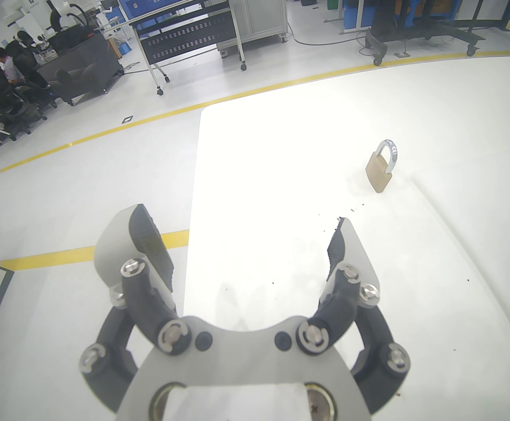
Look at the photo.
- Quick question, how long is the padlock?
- 6.1 cm
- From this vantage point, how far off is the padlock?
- 23.5 cm
